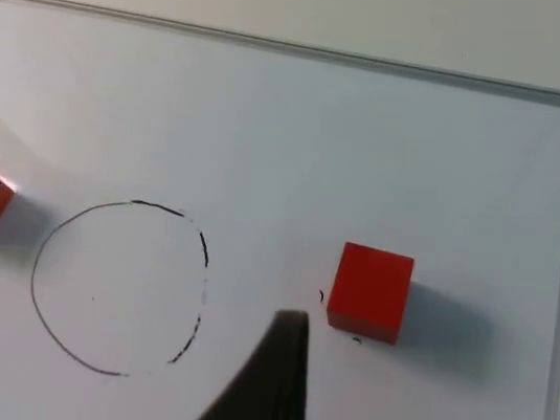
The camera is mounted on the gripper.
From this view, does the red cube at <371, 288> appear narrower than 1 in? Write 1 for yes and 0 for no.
0
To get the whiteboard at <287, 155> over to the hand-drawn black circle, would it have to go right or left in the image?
Left
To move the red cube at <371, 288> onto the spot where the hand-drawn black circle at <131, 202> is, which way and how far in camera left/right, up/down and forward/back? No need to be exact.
7 in left, 2 in up, 4 in forward
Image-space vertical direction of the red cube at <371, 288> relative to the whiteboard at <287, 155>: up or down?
Down
